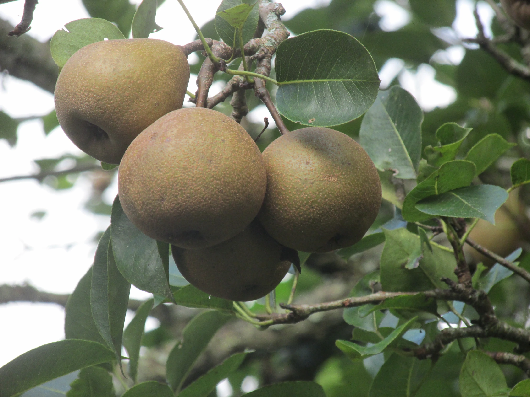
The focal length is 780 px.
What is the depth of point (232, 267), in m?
0.43
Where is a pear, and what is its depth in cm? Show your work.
Pixel: (192, 178)
Opposite edges: (118, 193), (263, 164)
Size in the image = √((263 - 118)² + (193 - 164)²) = 148 px
Real size ≈ 7.3 cm
Distance from the camera = focal length · real size / size in the image = 780 · 7.3 / 148 = 38.5 cm
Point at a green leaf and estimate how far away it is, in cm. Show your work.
Pixel: (109, 296)
Opposite edges: (107, 228), (119, 364)
Size in the image = √((119 - 107)² + (364 - 228)²) = 137 px
Real size ≈ 7.8 cm
Distance from the camera = focal length · real size / size in the image = 780 · 7.8 / 137 = 44.4 cm
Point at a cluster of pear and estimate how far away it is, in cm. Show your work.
Pixel: (212, 171)
Opposite edges: (61, 79), (347, 245)
Size in the image = √((347 - 61)² + (245 - 79)²) = 331 px
Real size ≈ 17.4 cm
Distance from the camera = focal length · real size / size in the image = 780 · 17.4 / 331 = 41.0 cm
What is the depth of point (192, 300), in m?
0.51
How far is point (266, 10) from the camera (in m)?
0.51
